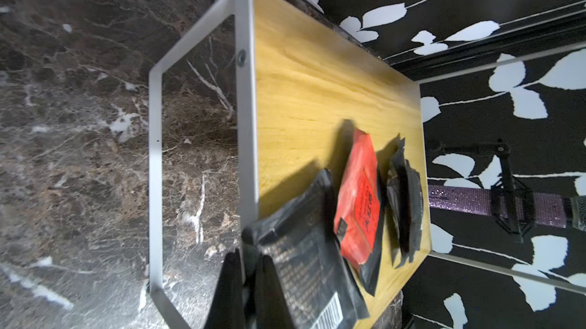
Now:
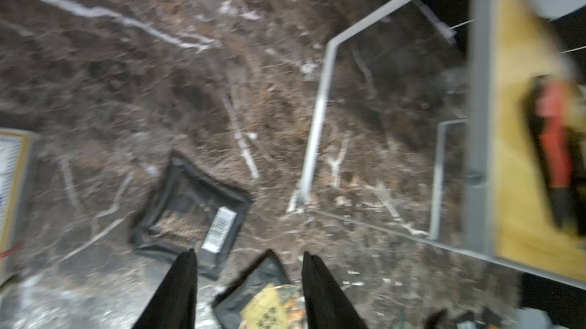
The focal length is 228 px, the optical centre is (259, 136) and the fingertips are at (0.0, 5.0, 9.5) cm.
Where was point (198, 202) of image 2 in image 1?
out of view
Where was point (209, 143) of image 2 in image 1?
out of view
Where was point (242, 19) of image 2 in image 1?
out of view
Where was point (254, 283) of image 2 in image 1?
out of view
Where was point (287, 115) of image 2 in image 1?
[105, 201]
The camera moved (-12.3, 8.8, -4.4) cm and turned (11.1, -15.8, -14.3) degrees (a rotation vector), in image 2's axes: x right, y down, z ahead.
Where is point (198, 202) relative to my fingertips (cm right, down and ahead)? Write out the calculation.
In image 1: out of view, so can't triangulate
Depth by eye ≈ 20.2 cm
Right of the camera ≈ -5.4 cm
Down from the camera ≈ 5.5 cm
Offset = (right, down, depth) - fingertips = (-5.4, 5.5, 20.2) - (0.0, 5.0, 9.5) = (-5.4, 0.5, 10.7) cm
Between the fingers? no
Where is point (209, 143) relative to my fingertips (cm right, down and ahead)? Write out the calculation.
In image 1: out of view, so can't triangulate
Depth by eye ≈ 21.6 cm
Right of the camera = (x - centre x) × depth / focal length = (209 - 259) × 21.6 / 228 = -4.7 cm
Down from the camera = (y - centre y) × depth / focal length = (143 - 136) × 21.6 / 228 = 0.7 cm
Offset = (right, down, depth) - fingertips = (-4.7, 0.7, 21.6) - (0.0, 5.0, 9.5) = (-4.7, -4.3, 12.1) cm
Between the fingers? no
